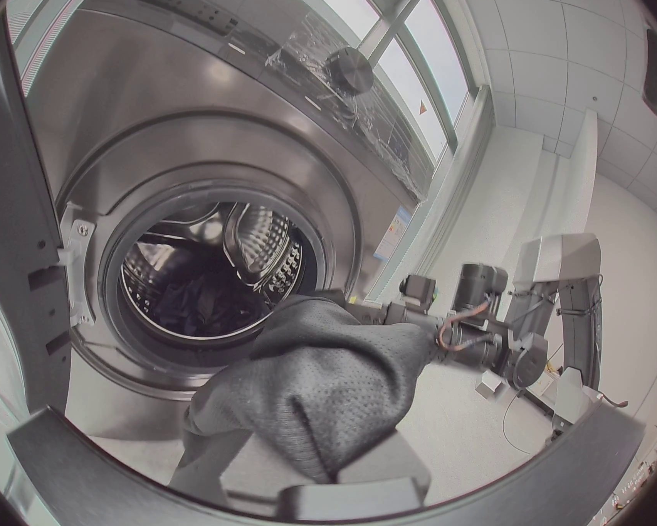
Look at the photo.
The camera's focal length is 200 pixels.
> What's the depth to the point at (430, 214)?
The camera is 180 cm from the point at (430, 214).
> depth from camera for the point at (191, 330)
Around 35 cm.
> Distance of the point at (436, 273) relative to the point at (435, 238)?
Roughly 58 cm.
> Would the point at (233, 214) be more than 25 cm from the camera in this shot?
Yes.
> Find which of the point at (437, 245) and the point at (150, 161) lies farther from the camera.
My answer is the point at (437, 245).
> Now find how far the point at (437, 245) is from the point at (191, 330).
Best guess: 229 cm.
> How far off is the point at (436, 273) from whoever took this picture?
Its depth is about 228 cm.
